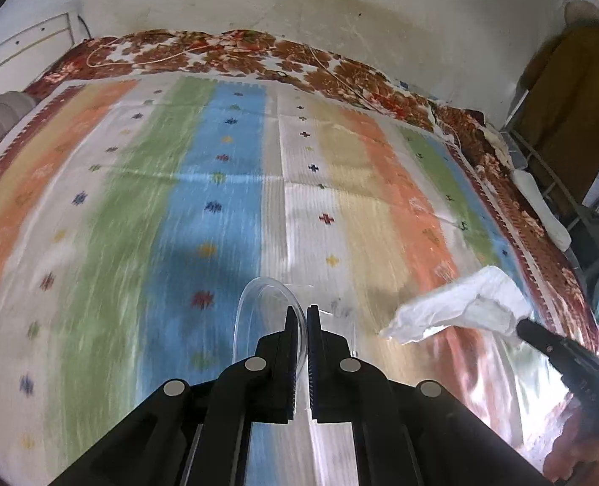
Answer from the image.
Input: Does the striped bedspread at (222, 193) sit beyond the 40 cm mark from the camera? (yes/no)
Output: No.
Input: Depth estimate for the spot at (218, 194), please. Give it in centimetres. Reply in plain English.
Output: Maybe 31.4 cm.
Input: Ranking the brown floral blanket at (222, 52) and the spot at (128, 189) by distance from the camera, which comes out farther? Reply in plain English.
Output: The brown floral blanket at (222, 52) is further.
